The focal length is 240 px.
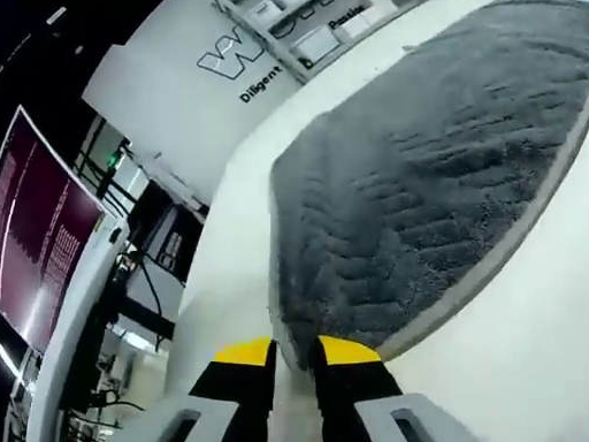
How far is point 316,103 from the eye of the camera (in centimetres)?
50.4

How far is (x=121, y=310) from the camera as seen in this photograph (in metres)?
0.304

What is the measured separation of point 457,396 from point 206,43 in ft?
9.540

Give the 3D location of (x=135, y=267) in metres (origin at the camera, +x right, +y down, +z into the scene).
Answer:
(-1.303, 0.365, 1.665)

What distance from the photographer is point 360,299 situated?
4.69 inches

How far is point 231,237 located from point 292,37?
2651 millimetres

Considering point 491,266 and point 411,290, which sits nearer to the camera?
point 491,266

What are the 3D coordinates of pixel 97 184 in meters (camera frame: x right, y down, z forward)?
(-3.016, -0.599, 2.814)

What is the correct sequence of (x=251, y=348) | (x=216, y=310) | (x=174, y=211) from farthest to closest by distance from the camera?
1. (x=174, y=211)
2. (x=216, y=310)
3. (x=251, y=348)

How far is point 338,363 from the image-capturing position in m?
0.077

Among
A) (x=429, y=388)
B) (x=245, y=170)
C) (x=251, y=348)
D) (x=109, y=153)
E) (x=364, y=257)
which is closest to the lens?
(x=429, y=388)

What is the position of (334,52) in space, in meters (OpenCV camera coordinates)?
(0.350, -1.499, 1.774)

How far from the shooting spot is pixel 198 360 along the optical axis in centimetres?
19.5

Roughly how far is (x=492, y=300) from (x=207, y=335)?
0.235m

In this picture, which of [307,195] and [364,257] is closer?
[364,257]

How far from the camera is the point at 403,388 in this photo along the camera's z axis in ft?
0.249

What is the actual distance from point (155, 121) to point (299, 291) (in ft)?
8.993

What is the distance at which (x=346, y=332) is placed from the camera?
11.2 cm

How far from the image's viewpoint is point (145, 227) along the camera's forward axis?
3.064 meters

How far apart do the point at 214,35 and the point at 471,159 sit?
283.0 centimetres

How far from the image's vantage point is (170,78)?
2.037 metres

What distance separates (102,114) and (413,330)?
3.095 meters

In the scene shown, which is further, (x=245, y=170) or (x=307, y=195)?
(x=245, y=170)
